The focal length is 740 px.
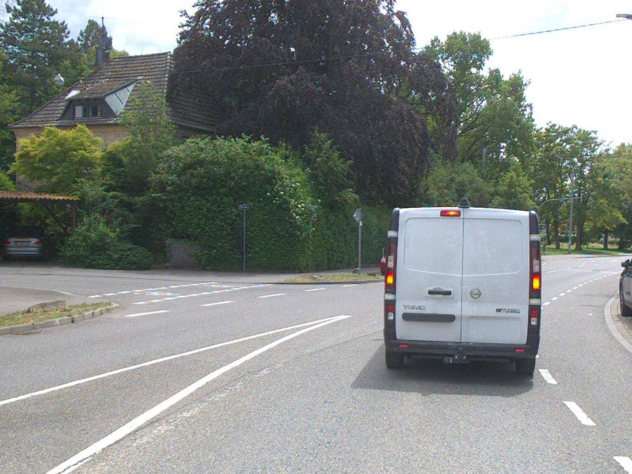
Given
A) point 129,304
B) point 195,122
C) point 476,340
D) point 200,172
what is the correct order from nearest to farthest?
1. point 476,340
2. point 129,304
3. point 200,172
4. point 195,122

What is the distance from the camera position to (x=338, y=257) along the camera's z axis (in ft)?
121

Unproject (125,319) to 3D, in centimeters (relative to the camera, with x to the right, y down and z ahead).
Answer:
(-389, 161, 1549)

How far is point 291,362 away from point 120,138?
3279 centimetres

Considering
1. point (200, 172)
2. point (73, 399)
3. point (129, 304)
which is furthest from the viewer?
point (200, 172)

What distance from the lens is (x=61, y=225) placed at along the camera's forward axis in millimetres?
35438

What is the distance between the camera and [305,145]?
4034 cm

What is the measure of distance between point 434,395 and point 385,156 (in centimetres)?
3293

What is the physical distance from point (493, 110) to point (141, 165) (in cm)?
3812

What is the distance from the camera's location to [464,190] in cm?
5373

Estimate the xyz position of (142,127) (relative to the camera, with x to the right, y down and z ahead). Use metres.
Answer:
(-7.99, -4.82, 35.12)

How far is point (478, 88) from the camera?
64359mm

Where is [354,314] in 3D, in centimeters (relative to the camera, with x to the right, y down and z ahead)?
(81, 155, 1558)

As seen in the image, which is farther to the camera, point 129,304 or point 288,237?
point 288,237

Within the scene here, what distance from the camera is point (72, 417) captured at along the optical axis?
21.1 ft

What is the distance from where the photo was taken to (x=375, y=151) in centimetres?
3828

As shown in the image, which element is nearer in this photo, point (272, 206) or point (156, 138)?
point (272, 206)

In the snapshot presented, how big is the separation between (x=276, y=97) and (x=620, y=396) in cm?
3003

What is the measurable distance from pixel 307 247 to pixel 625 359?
24.4 m

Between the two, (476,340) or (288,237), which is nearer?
(476,340)

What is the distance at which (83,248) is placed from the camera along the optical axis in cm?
3086

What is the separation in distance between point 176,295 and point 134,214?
40.0 ft

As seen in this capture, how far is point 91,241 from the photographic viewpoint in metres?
31.2
